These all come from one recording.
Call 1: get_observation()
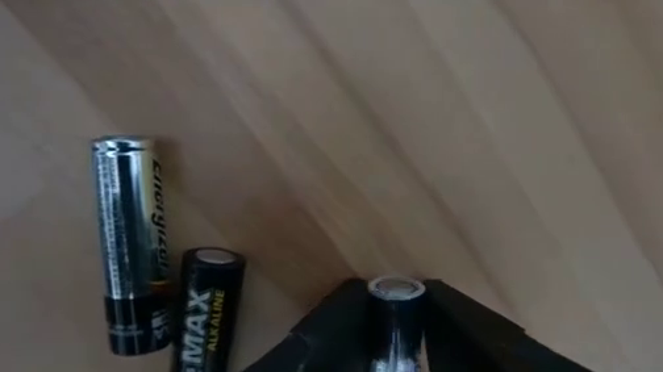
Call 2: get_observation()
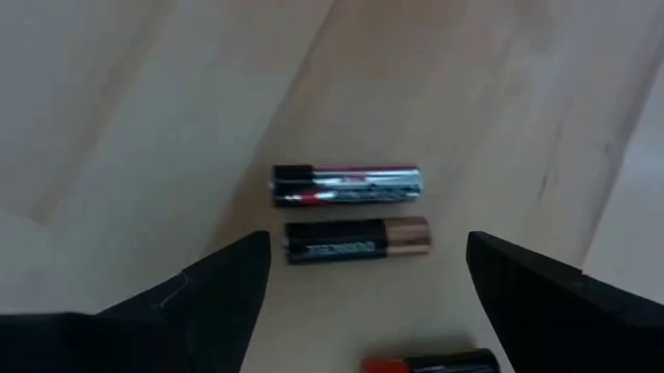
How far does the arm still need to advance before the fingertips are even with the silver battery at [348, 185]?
Approx. 0.7cm.
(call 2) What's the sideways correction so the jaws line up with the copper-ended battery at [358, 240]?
Best guess: 0.3cm to the left.
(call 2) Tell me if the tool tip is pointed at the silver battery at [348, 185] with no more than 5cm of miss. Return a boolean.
true
